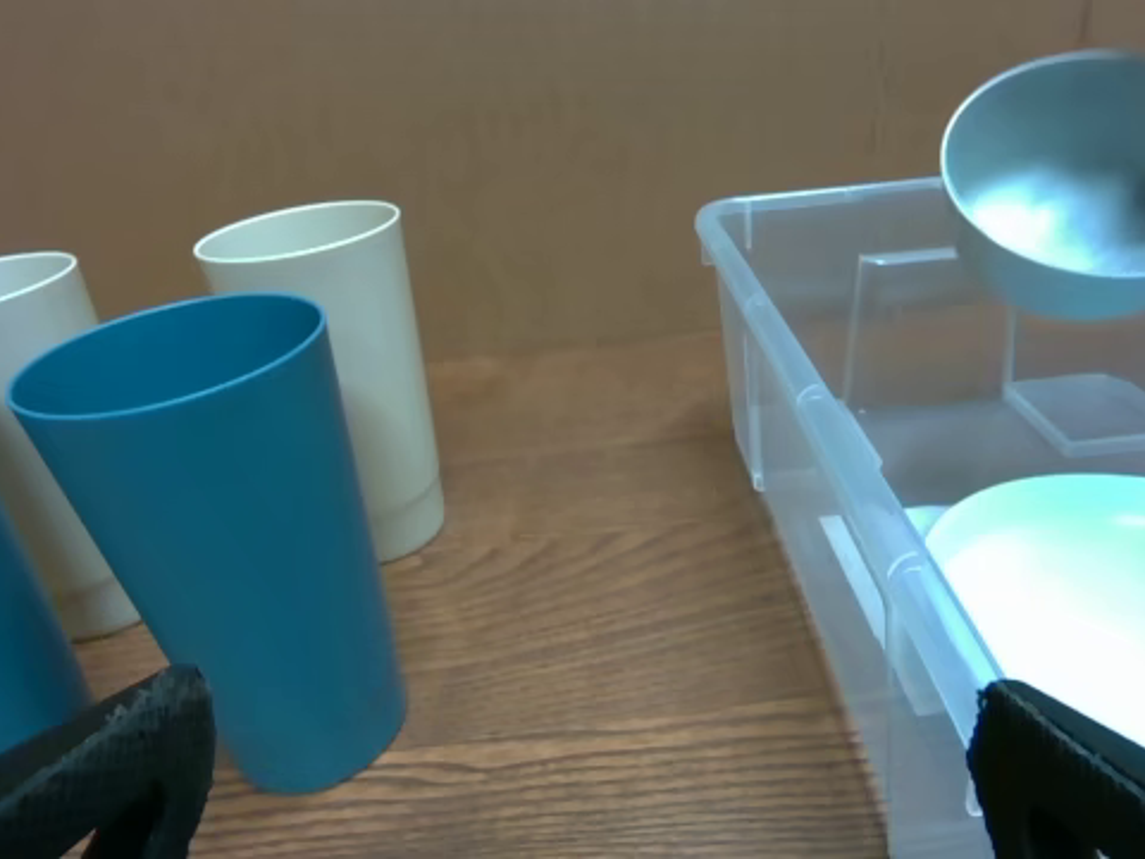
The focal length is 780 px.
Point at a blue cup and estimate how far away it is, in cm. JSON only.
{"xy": [175, 406], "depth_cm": 19.9}
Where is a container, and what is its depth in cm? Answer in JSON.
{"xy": [917, 394], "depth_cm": 47.2}
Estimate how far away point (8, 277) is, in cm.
34.9
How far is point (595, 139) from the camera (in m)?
0.545
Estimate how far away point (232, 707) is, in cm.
26.0
